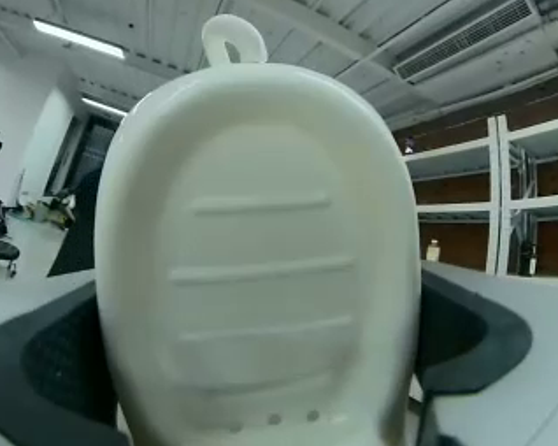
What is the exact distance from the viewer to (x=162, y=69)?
292.8cm

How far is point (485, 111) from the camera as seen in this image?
75.38 inches

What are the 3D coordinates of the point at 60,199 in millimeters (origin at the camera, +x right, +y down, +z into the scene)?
(-3649, -161, 3698)

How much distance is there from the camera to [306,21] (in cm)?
164.8

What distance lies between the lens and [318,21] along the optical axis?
168.7cm

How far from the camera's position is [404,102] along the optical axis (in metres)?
2.87

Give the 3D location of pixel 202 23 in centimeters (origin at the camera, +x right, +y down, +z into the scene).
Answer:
(-74.9, -190.2, 200.4)

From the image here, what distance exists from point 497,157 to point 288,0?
1.85 m

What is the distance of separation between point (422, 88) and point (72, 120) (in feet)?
18.94

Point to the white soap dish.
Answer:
[258,274]

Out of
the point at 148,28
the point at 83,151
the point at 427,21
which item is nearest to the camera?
the point at 427,21

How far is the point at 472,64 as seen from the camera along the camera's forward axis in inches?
59.84

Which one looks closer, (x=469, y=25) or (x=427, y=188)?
(x=469, y=25)

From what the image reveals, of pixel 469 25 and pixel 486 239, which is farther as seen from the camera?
pixel 486 239

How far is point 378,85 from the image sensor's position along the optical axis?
262.1 cm

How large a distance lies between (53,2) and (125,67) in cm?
143.4

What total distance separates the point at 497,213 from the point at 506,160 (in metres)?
0.31

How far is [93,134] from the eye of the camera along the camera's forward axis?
4293 millimetres
